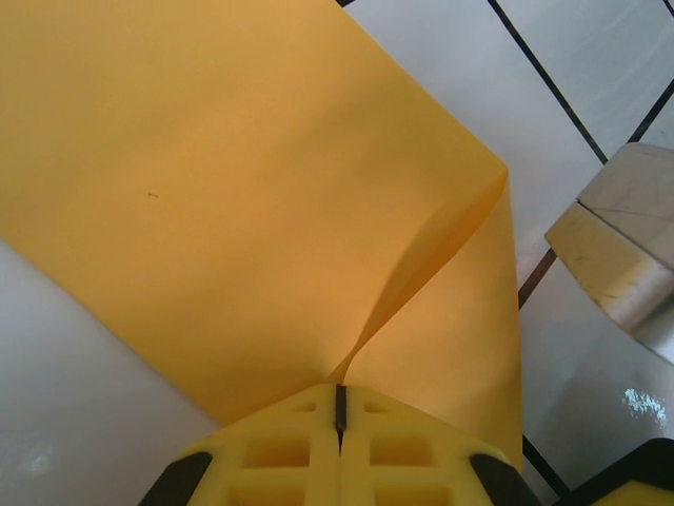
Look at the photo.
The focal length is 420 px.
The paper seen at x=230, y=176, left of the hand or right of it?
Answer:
Going by the photo, left.
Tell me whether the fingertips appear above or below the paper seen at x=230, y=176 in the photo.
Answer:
The fingertips appear below the paper seen at x=230, y=176 in the photo.
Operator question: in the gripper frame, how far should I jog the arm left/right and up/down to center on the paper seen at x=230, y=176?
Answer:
You'd move 26 mm left and 46 mm up.
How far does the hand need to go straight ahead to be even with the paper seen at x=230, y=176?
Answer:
24 mm ahead.
